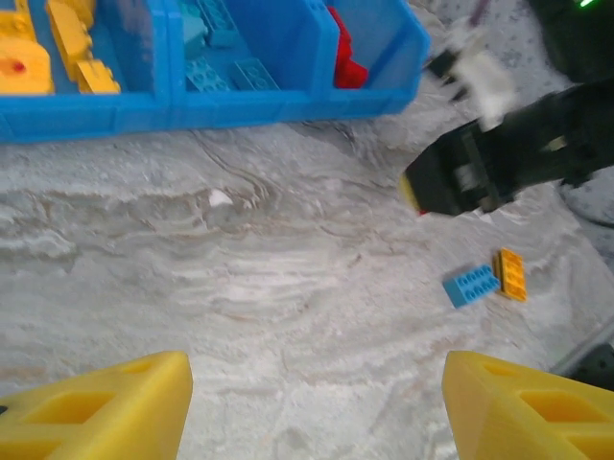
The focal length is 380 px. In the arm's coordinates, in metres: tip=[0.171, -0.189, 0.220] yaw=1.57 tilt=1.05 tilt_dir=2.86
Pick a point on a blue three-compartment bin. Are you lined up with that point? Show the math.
Blue three-compartment bin: at (193, 62)
Spot straight below the gripper: (183, 422)
Gap right in the picture ≈ -0.051 m (as if seen from straight overhead; perspective puts the point's pixel right of the landing spot)
Gap up in the picture ≈ 0.322 m
Picture right, in the arm's axes = (cos(yaw), sin(yaw)) = (cos(1.57), sin(1.57)) = (0.001, 1.000)
Picture up, in the arm's axes = (-sin(yaw), cos(yaw)) = (-1.000, 0.001)
Move = gap right * picture right + gap up * picture up = -0.051 * (0.001, 1.000) + 0.322 * (-1.000, 0.001) = (-0.322, -0.051) m
Target = tip + move = (0.171, -0.189) + (-0.322, -0.051) = (-0.151, -0.240) m
Distance to move = sqrt((-0.322)^2 + (-0.051)^2) = 0.326 m
Lined up (within 0.02 m)? 0.326 >= 0.02, so no
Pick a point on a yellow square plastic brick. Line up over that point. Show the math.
Yellow square plastic brick: at (508, 268)
Spot straight below the gripper: (183, 422)
Gap right in the picture ≈ 0.352 m
Gap up in the picture ≈ 0.177 m
Picture right, in the arm's axes = (cos(yaw), sin(yaw)) = (cos(1.57), sin(1.57)) = (0.001, 1.000)
Picture up, in the arm's axes = (-sin(yaw), cos(yaw)) = (-1.000, 0.001)
Move = gap right * picture right + gap up * picture up = 0.352 * (0.001, 1.000) + 0.177 * (-1.000, 0.001) = (-0.177, 0.352) m
Target = tip + move = (0.171, -0.189) + (-0.177, 0.352) = (-0.006, 0.163) m
Distance to move = sqrt((-0.177)^2 + 0.352^2) = 0.394 m
Lined up to begin with (within 0.02 m)? 0.394 >= 0.02, so no
